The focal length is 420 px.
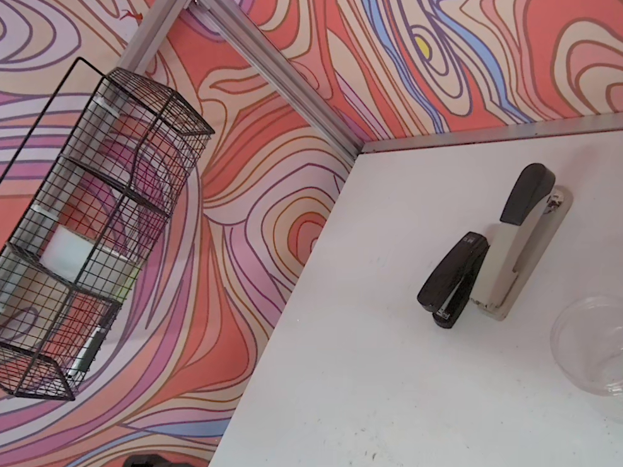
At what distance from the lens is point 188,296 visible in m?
0.718

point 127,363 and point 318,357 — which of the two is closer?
point 318,357

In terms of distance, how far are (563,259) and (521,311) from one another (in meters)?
0.066

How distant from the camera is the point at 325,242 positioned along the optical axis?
75.3 cm

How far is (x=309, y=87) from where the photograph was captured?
0.786m

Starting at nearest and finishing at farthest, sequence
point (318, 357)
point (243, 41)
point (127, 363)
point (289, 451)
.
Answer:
point (289, 451), point (318, 357), point (127, 363), point (243, 41)

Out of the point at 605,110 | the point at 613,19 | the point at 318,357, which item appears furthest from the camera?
the point at 318,357

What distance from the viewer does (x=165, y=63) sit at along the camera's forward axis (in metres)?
0.681

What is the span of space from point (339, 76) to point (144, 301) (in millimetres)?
461

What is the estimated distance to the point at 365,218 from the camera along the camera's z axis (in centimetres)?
70.8

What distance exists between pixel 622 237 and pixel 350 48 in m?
0.436

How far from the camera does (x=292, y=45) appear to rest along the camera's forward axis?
2.363ft

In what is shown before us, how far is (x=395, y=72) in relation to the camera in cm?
63.9

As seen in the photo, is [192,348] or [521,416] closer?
[521,416]

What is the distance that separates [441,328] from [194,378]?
1.487 feet

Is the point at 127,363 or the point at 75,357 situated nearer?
the point at 75,357

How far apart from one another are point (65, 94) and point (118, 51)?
94 mm

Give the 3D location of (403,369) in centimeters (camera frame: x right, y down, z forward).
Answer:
(11.2, 15.5, 49.5)

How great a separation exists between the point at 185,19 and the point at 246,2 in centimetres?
9.6

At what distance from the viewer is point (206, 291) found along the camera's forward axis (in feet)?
2.409

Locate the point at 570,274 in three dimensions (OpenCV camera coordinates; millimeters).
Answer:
(262, 39, 409)

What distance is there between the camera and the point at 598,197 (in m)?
0.431

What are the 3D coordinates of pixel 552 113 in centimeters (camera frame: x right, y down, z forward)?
(30.8, -14.0, 54.0)
